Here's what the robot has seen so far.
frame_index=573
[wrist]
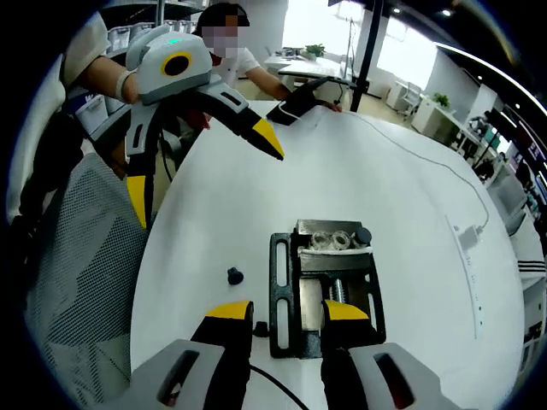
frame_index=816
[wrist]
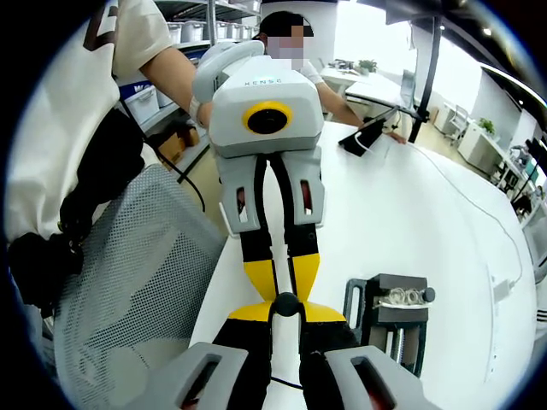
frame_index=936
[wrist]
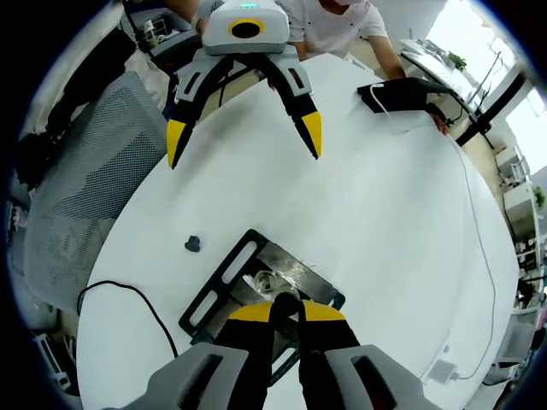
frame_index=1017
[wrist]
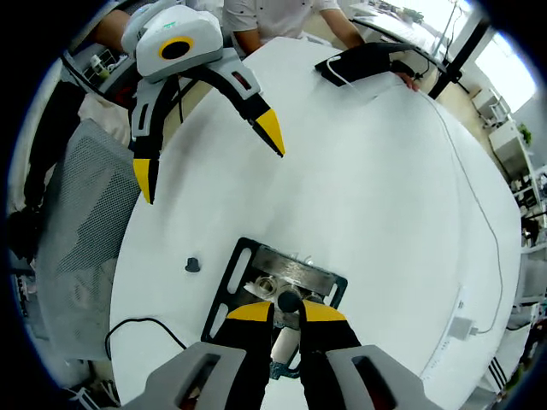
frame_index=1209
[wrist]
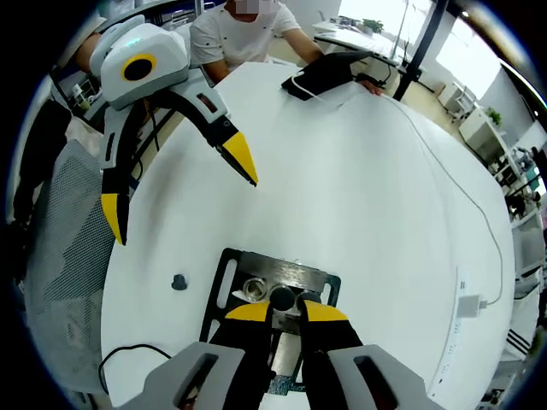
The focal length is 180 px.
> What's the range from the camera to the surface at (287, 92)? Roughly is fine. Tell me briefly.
Maybe 32 centimetres.
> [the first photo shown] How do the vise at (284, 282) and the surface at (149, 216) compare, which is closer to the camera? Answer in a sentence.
The surface at (149, 216) is in front.
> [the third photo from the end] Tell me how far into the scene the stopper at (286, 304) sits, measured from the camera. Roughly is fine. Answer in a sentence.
The depth is 12 centimetres.
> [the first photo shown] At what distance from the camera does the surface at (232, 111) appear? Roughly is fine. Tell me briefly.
About 16 centimetres.
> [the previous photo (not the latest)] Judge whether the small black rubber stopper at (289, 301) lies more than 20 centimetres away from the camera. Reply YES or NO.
NO
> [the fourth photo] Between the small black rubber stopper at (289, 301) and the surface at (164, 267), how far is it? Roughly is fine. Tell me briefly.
Around 18 centimetres.
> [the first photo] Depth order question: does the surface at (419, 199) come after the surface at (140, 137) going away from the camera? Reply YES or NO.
YES
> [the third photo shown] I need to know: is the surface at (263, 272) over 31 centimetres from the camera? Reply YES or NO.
NO
